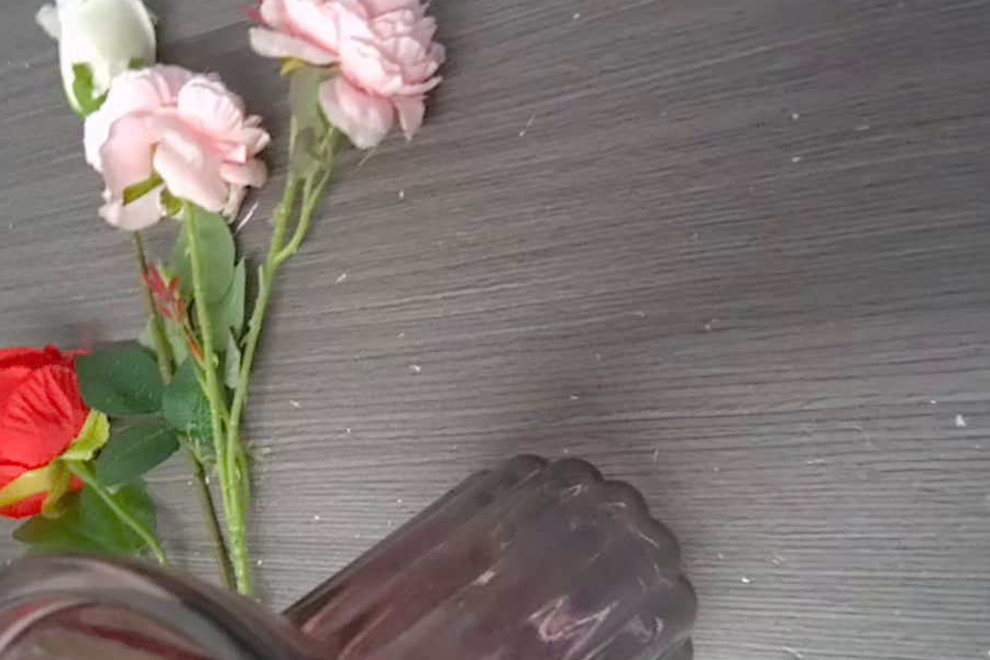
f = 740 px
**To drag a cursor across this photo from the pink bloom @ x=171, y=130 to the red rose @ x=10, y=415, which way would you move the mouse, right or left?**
left

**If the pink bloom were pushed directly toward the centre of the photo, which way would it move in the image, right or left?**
right

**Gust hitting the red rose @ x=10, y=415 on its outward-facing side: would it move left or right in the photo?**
right

